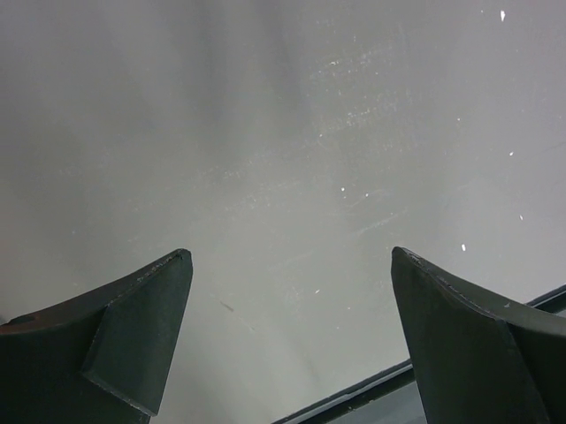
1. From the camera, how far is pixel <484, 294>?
Approximately 0.093 metres.
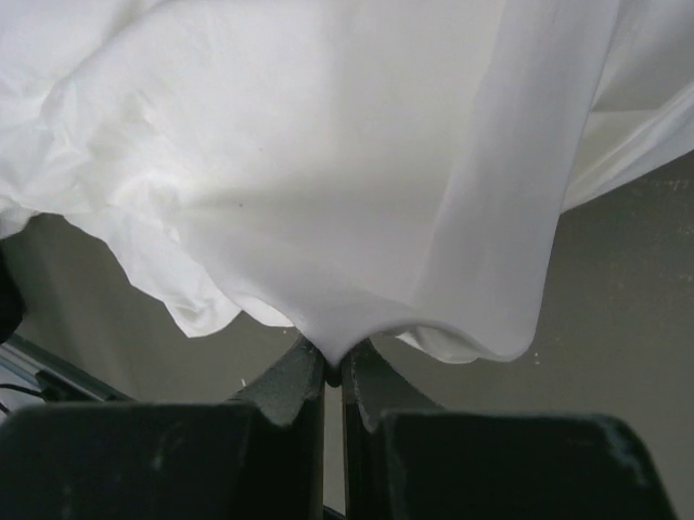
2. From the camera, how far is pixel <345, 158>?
Approximately 0.211 metres.
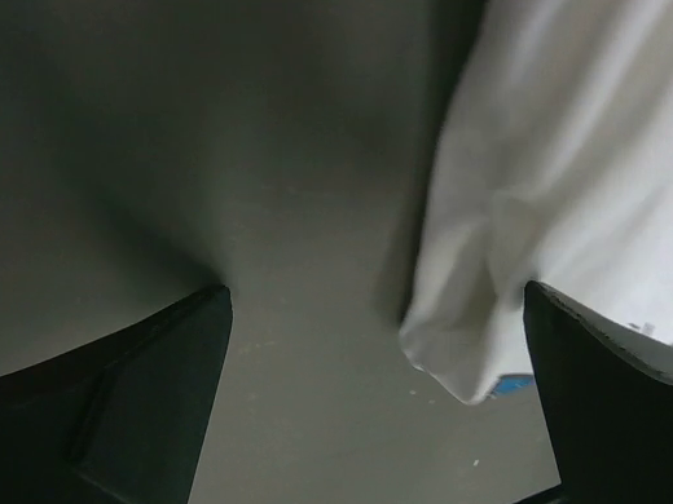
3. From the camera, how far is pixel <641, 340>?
Approximately 0.095 metres.
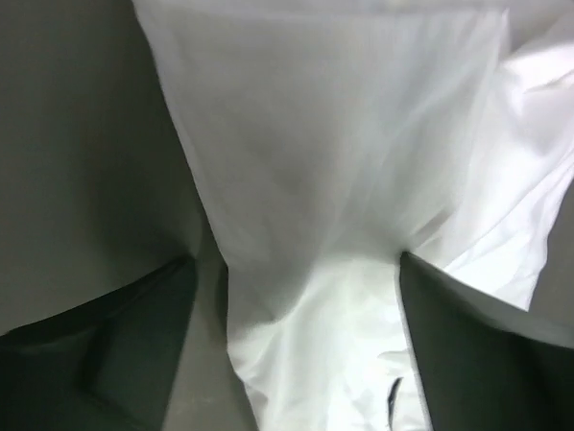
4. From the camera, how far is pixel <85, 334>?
Approximately 0.075 metres.
